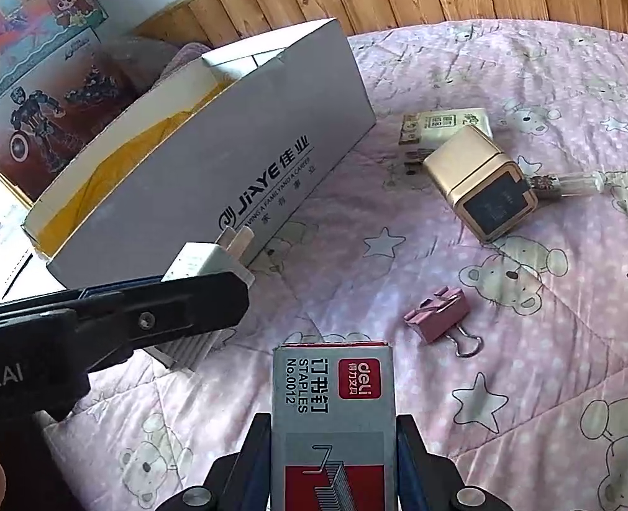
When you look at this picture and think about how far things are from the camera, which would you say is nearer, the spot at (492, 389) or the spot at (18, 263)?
spot at (492, 389)
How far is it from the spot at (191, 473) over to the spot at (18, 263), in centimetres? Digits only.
78.2
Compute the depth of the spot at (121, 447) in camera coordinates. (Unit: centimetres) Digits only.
22.6
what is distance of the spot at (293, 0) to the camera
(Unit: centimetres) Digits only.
65.7
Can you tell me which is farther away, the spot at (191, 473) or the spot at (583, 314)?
spot at (191, 473)
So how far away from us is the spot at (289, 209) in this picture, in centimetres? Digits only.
31.9
